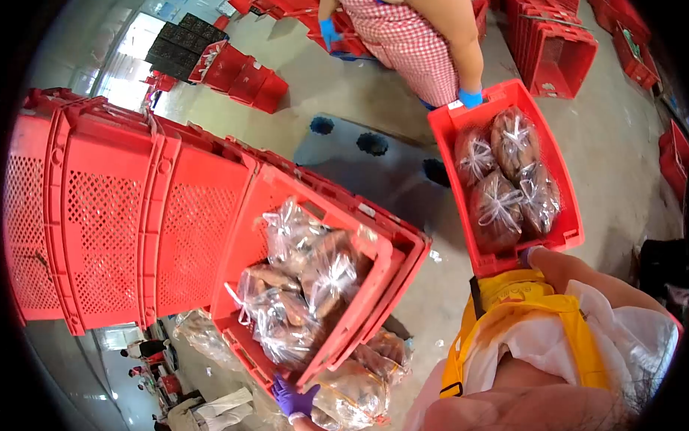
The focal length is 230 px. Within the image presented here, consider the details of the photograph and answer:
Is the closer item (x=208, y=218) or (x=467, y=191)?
(x=208, y=218)

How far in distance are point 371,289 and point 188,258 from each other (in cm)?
54.5

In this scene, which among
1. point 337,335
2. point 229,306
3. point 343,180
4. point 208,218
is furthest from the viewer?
point 343,180

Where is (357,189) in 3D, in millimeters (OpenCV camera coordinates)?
(81, -163, 1436)

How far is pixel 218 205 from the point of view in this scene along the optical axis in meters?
0.600

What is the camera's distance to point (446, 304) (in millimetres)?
1333

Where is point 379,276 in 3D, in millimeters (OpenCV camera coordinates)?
(69, 122, 445)

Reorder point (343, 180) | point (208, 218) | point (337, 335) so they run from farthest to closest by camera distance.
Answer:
1. point (343, 180)
2. point (208, 218)
3. point (337, 335)

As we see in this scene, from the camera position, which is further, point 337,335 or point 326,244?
point 326,244

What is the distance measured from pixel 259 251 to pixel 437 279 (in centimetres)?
112.6

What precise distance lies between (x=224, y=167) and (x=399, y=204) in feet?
3.291

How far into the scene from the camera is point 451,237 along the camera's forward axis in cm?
131.5

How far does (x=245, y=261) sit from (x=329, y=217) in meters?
0.430

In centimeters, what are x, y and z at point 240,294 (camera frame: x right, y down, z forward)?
(-37.1, 27.5, 71.8)

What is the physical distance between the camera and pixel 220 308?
2.384 feet

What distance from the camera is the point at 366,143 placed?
1526 mm

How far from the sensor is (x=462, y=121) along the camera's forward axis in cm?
78.4

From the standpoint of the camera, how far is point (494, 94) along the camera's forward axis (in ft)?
2.142

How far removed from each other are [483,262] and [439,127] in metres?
0.533

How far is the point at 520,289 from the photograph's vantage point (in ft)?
1.084

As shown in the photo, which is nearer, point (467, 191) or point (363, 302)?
point (363, 302)

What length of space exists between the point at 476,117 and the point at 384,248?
747 mm

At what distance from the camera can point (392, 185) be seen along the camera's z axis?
1352 mm
